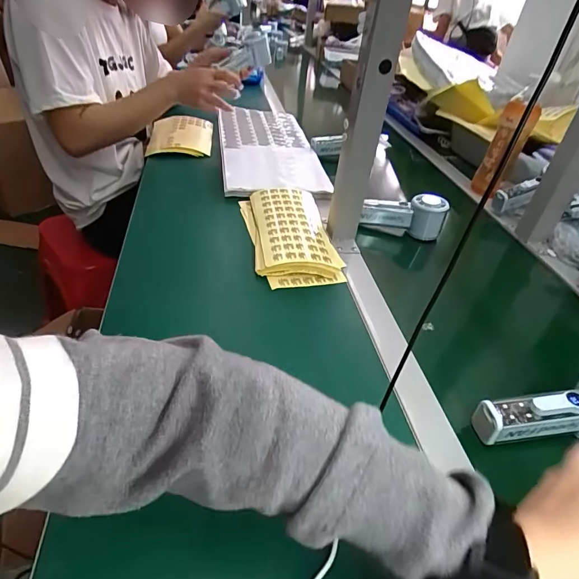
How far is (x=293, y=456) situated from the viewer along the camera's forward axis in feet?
0.709

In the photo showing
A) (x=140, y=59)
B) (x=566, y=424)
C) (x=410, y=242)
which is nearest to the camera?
(x=566, y=424)

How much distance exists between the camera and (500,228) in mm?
755

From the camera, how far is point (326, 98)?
174.1cm

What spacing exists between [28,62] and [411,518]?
92.4cm

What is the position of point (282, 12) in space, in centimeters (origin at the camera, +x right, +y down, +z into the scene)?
(-3.2, -126.0, 183.6)

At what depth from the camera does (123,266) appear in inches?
35.75

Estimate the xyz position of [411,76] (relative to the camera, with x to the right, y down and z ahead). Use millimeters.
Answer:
(346, -602, 1141)

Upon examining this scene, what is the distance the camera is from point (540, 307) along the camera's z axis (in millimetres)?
711

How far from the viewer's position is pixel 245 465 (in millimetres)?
222

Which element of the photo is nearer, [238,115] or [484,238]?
[484,238]

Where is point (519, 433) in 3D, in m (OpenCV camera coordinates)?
(0.208, 0.130, 0.365)

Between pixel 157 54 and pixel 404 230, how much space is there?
991 mm

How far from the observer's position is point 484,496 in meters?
0.215

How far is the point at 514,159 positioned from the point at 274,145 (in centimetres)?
46.4

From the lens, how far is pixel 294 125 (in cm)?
101.5

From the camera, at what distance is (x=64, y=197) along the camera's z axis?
2.933 feet

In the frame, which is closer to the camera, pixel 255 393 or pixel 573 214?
pixel 255 393

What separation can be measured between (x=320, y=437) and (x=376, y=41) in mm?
400

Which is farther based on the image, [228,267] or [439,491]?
[228,267]

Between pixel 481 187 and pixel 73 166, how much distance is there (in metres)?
0.834

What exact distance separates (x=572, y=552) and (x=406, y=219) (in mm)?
509

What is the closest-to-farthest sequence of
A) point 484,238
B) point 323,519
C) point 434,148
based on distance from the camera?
point 323,519, point 484,238, point 434,148
